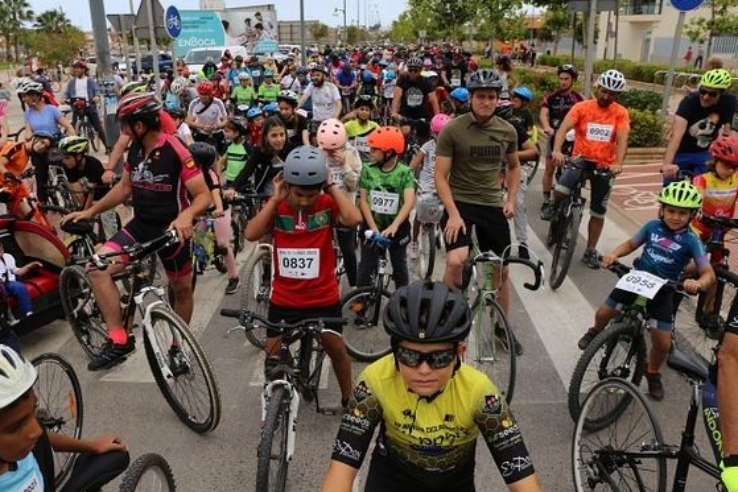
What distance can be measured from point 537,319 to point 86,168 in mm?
5499

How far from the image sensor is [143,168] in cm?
477

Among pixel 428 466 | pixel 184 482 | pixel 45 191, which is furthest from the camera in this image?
pixel 45 191

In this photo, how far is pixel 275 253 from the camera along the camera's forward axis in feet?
13.3

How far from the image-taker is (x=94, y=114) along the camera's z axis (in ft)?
47.0

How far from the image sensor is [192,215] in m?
4.54

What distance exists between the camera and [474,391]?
7.39 ft

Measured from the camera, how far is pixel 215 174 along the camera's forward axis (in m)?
6.89

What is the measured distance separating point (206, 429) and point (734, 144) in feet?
16.6

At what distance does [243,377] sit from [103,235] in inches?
150

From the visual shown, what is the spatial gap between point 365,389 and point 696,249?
3.34 metres

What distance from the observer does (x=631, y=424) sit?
3690 millimetres

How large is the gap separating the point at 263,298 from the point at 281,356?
7.36ft

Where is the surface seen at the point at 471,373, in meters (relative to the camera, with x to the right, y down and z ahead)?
(0.40, 0.49, 2.32)

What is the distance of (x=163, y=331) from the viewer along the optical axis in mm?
4392

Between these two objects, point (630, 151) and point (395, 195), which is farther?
point (630, 151)

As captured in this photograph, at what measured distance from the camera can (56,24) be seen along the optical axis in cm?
7293

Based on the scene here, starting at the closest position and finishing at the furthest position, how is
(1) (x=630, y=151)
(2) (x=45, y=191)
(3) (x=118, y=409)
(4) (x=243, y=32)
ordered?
(3) (x=118, y=409) < (2) (x=45, y=191) < (1) (x=630, y=151) < (4) (x=243, y=32)

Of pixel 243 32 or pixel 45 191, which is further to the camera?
pixel 243 32

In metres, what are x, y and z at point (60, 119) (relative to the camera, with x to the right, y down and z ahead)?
(-4.87, -2.00, 9.45)

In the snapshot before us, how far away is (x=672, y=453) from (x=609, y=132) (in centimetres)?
475

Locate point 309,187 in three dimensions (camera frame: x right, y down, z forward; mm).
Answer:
(-368, -359, 3730)

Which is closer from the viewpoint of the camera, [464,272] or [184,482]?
[184,482]
